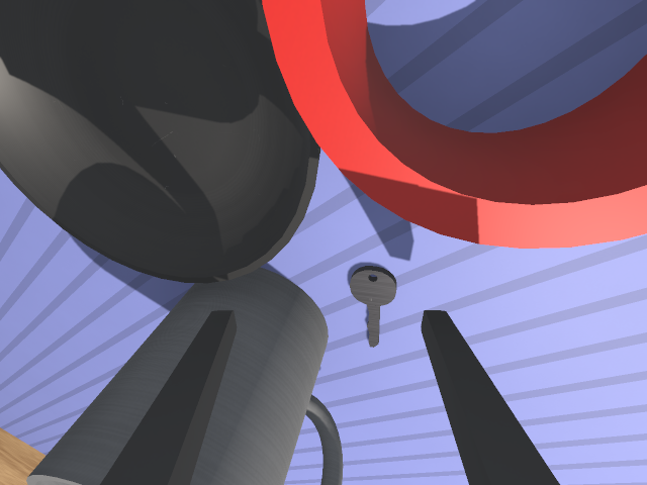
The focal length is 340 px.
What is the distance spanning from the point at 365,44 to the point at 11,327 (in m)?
0.342

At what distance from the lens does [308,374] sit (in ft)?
0.481

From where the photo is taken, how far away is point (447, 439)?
20.1cm

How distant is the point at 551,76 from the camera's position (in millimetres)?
92

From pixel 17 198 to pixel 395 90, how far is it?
0.660 feet

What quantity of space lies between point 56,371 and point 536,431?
370 mm

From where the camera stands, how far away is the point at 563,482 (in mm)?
196

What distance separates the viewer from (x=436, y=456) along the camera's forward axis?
21.5 cm

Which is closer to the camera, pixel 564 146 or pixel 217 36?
pixel 564 146

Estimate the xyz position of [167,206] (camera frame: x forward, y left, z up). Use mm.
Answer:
(146, 68, 16)

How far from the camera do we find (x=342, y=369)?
189 millimetres

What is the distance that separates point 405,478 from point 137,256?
23.7cm

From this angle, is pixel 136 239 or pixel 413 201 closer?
pixel 413 201

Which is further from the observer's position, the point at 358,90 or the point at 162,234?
the point at 162,234

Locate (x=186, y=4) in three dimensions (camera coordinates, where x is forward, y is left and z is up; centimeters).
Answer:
(10.1, 4.1, 7.2)

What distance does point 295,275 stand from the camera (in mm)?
158

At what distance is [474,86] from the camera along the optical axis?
9.8cm
